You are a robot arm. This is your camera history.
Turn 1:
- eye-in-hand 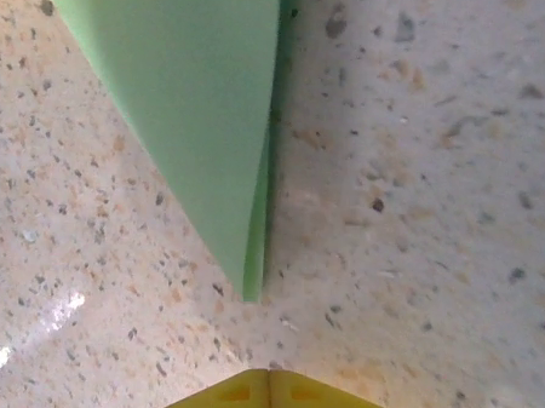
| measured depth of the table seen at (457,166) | 67 millimetres |
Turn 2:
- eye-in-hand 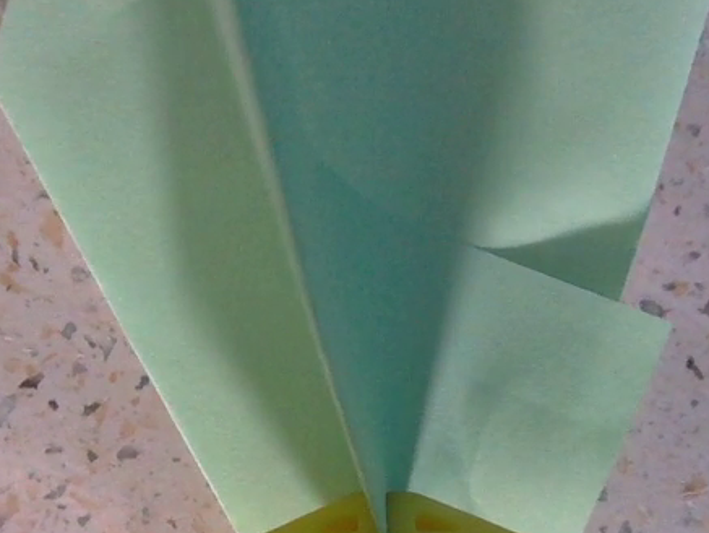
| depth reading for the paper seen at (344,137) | 94 millimetres |
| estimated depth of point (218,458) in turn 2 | 93 millimetres |
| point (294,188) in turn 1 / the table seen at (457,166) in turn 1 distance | 27 millimetres |
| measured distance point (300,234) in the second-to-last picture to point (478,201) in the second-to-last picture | 30 millimetres |
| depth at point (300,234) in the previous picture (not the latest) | 84 millimetres |
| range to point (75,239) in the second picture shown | 92 millimetres |
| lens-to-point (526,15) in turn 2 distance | 94 millimetres |
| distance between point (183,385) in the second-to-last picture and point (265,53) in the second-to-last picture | 84 millimetres |
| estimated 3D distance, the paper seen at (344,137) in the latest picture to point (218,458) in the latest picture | 51 millimetres |
